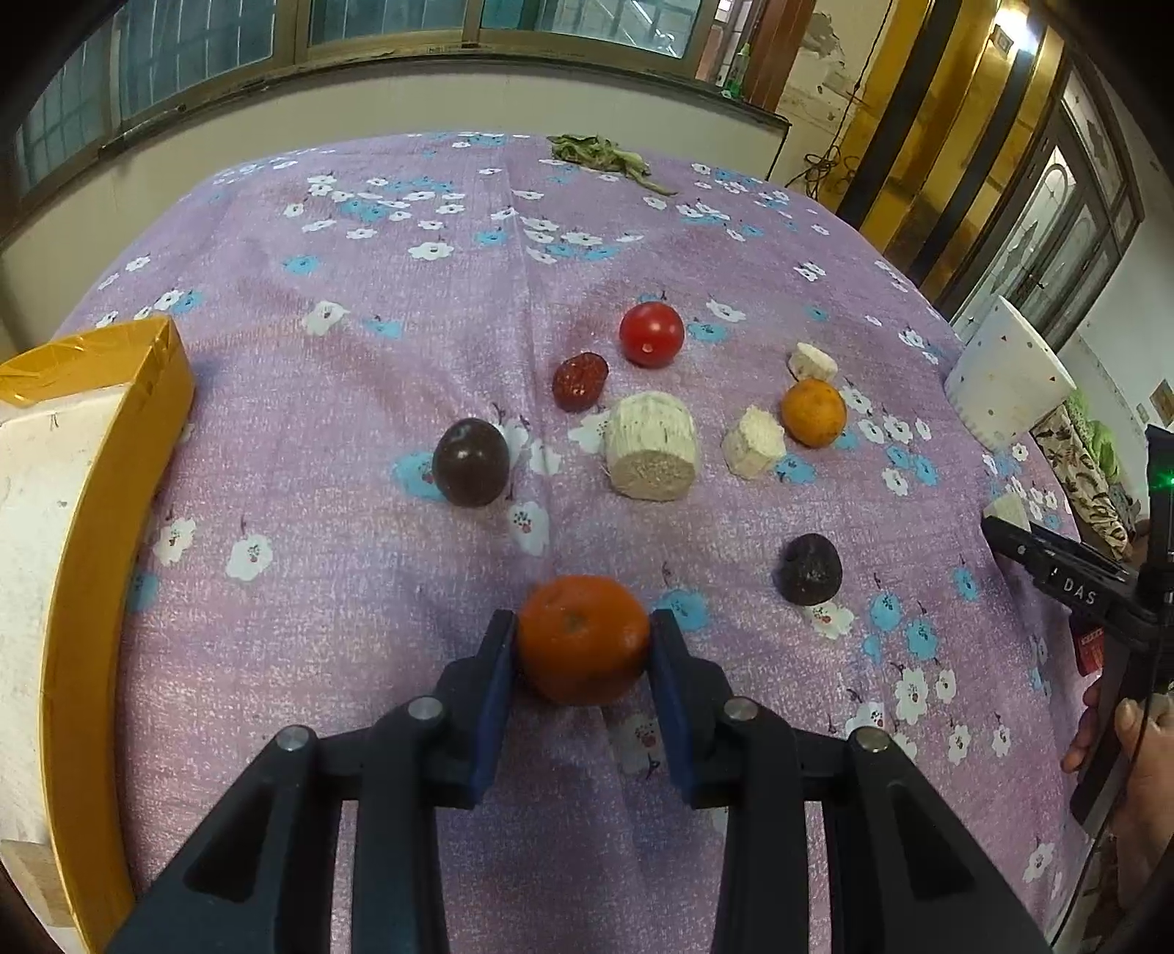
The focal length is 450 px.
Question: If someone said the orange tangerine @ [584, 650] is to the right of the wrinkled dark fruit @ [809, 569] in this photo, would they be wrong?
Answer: yes

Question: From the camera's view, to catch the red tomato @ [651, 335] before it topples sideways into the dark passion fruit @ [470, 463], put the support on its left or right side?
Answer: left

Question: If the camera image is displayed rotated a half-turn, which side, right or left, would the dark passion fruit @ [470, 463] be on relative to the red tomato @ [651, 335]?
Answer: right

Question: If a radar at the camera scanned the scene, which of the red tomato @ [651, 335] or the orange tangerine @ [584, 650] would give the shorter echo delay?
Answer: the orange tangerine

